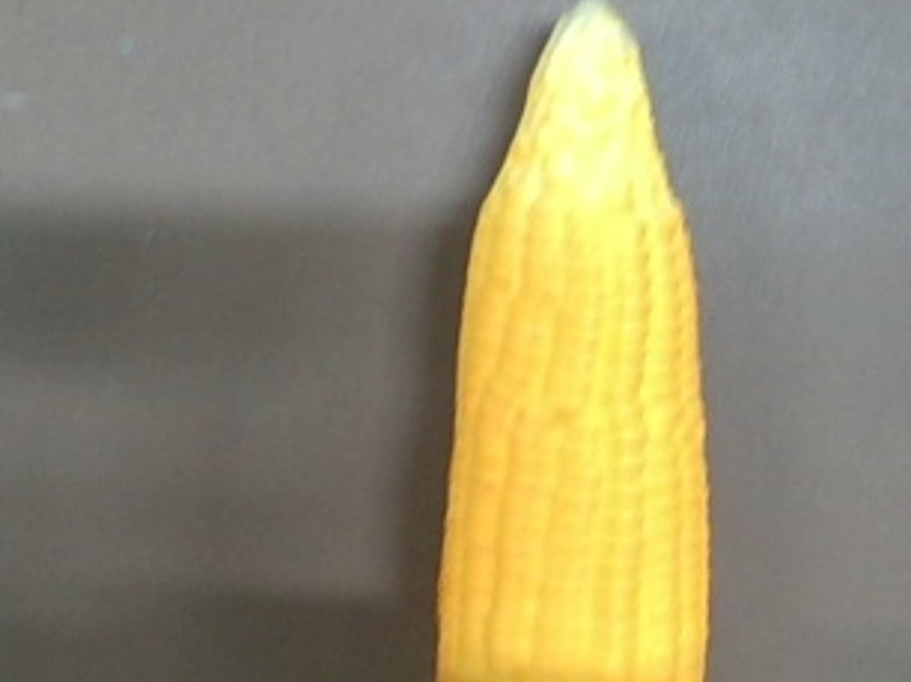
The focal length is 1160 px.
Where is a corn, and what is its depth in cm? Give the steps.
Location: (573, 576)
Opposite edges: (445, 546), (707, 557)
Apparent span = √((707 − 445)² + (557 − 546)²) = 262 px
True span ≈ 4.4 cm
Distance from the camera = focal length × true span ÷ apparent span = 1160 × 4.4 ÷ 262 = 19.5 cm
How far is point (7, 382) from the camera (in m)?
0.23
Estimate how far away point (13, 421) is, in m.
0.23
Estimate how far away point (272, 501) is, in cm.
23.0
